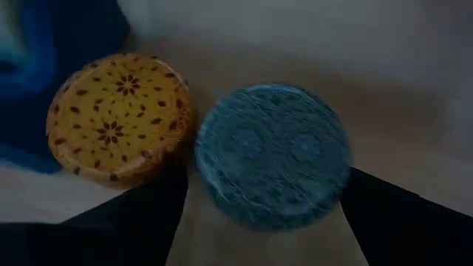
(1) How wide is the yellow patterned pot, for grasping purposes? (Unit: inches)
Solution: 2.3 inches
